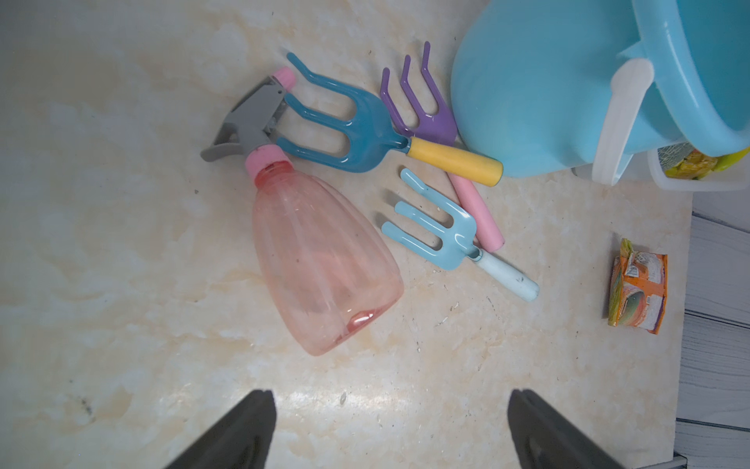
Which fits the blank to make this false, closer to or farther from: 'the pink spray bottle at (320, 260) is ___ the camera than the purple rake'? farther from
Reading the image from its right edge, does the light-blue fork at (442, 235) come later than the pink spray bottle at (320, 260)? no
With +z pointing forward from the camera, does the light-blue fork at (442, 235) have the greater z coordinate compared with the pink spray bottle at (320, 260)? yes
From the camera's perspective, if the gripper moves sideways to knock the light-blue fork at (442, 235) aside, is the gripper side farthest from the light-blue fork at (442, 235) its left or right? left
